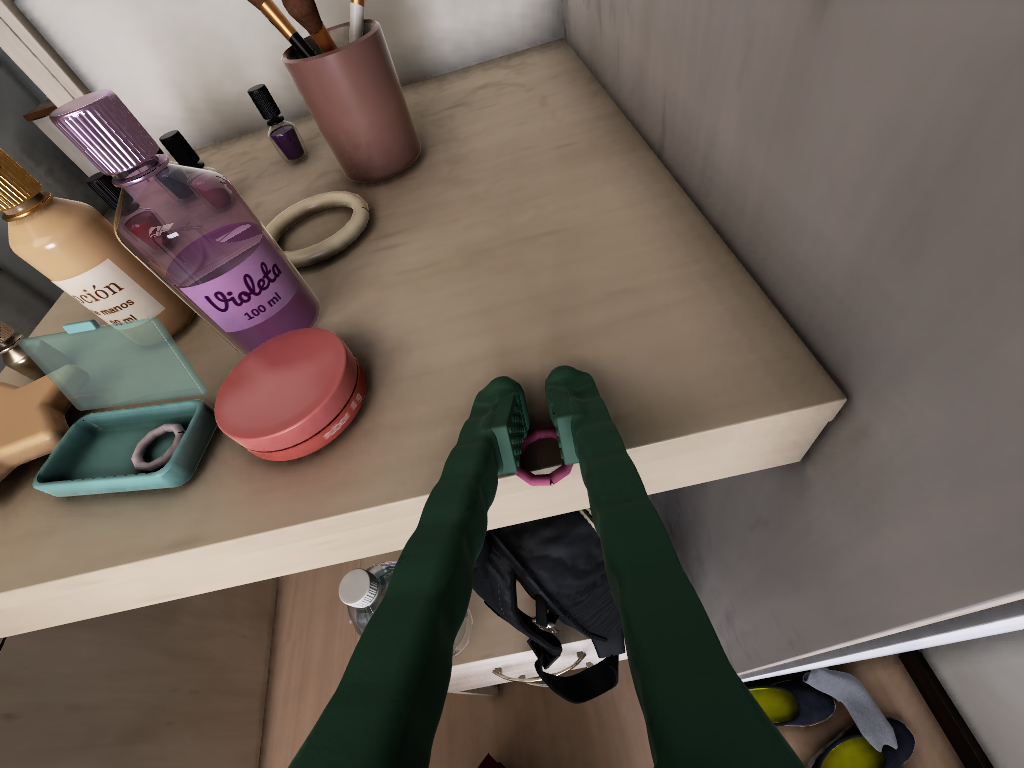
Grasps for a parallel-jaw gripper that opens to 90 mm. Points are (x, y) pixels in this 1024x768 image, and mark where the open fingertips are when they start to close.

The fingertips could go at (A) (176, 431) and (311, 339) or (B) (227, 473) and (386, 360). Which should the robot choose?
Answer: B

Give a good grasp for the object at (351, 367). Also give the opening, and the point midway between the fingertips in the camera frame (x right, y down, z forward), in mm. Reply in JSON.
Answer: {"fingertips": [[225, 464], [369, 342]], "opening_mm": 86, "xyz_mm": [-102, 7, 209]}

